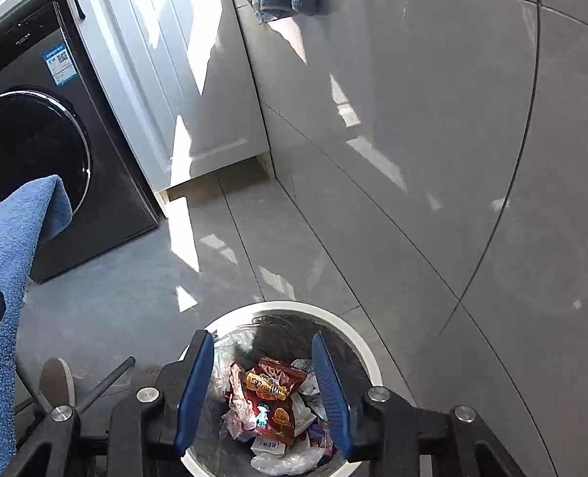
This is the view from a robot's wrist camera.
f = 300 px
In this photo, of the point at (321, 64) and the point at (323, 280), the more distant one is the point at (323, 280).
Comparing the point at (301, 21) and the point at (347, 319), the more distant object is the point at (347, 319).
Between the point at (265, 62) and the point at (42, 259), the one closer to the camera is the point at (265, 62).
Seen from the camera, the point at (75, 367) lies at a depth of 23.7 inches.
Between the point at (321, 64) and the point at (301, 21), the distance is 3.2 inches.
The distance separating the point at (347, 319) and the point at (42, 259) is roughly 40.9 inches.
